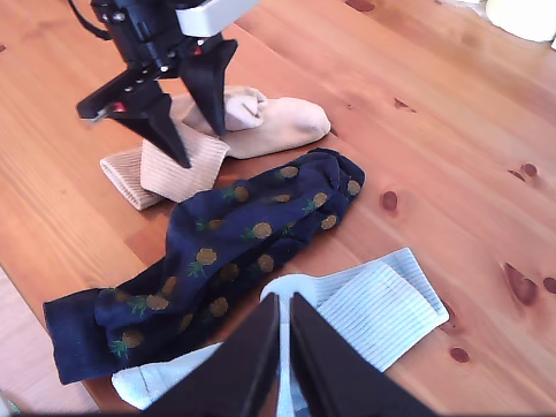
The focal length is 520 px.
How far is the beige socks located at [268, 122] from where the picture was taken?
505 mm.
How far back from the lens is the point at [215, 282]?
396 mm.
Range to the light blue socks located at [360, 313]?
396 mm.
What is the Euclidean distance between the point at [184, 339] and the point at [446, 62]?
442 mm.
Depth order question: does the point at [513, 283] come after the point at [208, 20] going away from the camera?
Yes.
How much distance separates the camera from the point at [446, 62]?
611 mm.
